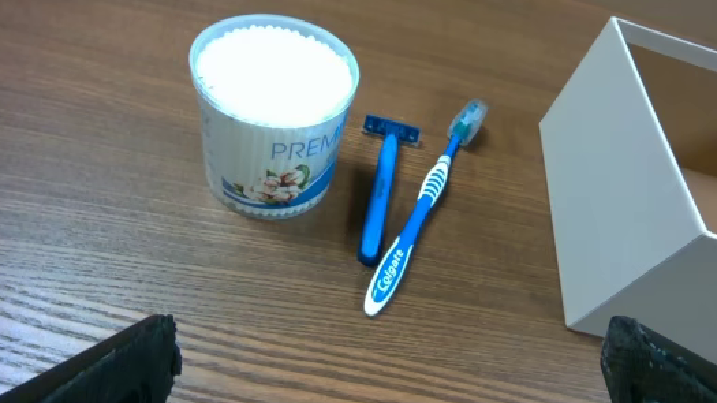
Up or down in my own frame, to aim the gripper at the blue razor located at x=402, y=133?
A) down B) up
A) down
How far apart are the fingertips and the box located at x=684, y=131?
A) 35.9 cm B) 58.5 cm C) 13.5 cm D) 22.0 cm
A) 35.9 cm
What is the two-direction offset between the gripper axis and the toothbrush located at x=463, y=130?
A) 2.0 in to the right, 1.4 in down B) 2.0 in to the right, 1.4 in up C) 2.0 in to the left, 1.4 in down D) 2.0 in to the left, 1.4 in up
A) 2.0 in to the right, 1.4 in down
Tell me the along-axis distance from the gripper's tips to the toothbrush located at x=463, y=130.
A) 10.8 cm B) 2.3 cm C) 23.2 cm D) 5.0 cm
C) 23.2 cm
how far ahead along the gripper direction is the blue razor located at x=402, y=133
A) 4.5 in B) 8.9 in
B) 8.9 in
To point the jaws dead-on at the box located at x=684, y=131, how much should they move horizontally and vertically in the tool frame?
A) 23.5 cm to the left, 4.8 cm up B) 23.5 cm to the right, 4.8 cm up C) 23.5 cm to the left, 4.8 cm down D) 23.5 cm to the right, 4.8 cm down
D) 23.5 cm to the right, 4.8 cm down
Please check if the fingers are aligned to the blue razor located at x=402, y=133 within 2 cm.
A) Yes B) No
B) No
